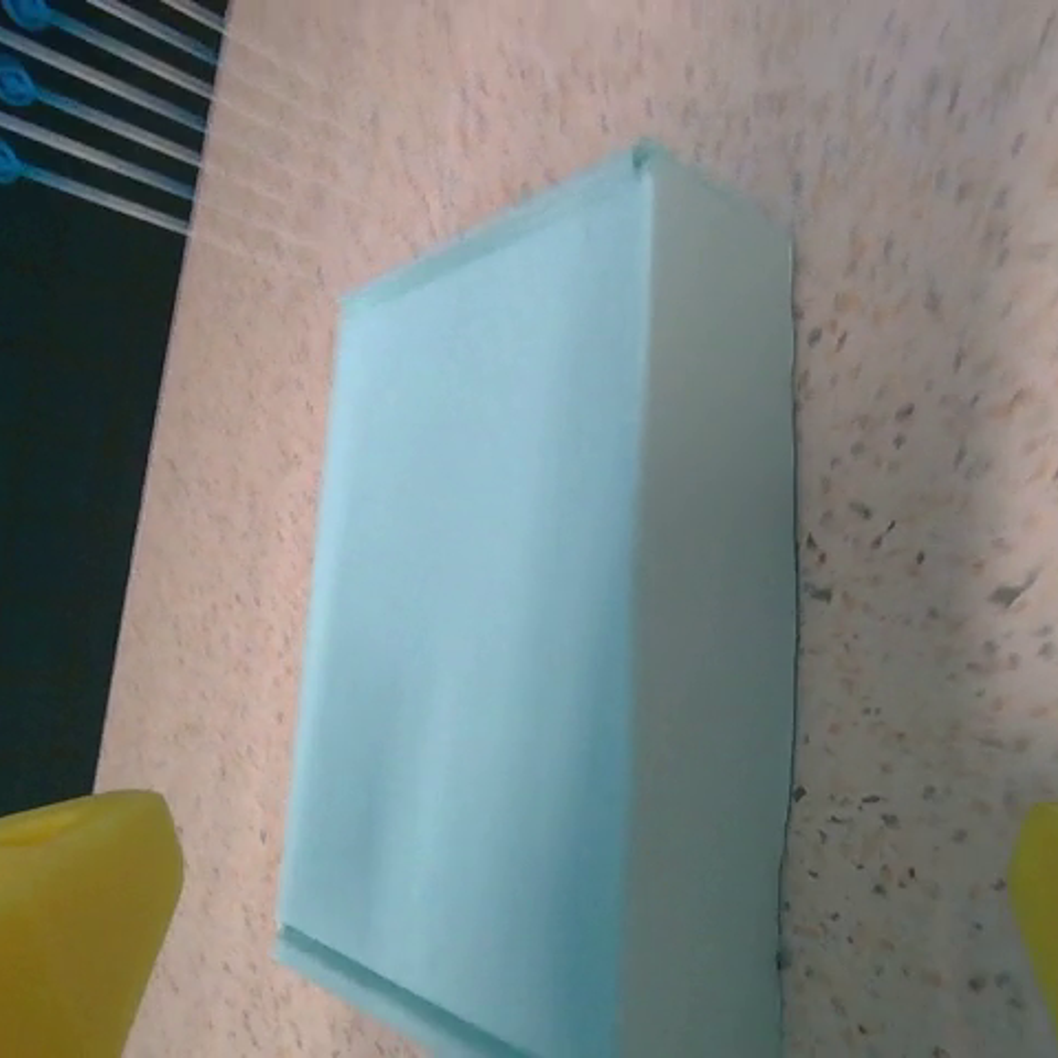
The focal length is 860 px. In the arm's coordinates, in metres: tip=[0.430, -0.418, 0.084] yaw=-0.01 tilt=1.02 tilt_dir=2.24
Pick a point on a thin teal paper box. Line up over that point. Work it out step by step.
Thin teal paper box: pixel (543, 781)
Where the gripper would land: (886, 814)
Offset right in the image ≈ -0.036 m
Offset up in the image ≈ 0.006 m
Image right, in the arm's axes = (cos(yaw), sin(yaw)) = (cos(-0.01), sin(-0.01)) = (1.000, -0.010)
Image up, in the arm's axes = (-sin(yaw), cos(yaw)) = (0.010, 1.000)
Move = offset right × image right + offset up × image up = -0.036 × (1.000, -0.010) + 0.006 × (0.010, 1.000) = (-0.036, 0.006) m
New position = tip + move = (0.430, -0.418) + (-0.036, 0.006) = (0.394, -0.412) m
Distance to move = √((-0.036)² + 0.006²) = 0.036 m
Lined up to begin with (within 0.02 m)? 0.036 ≥ 0.02, so no
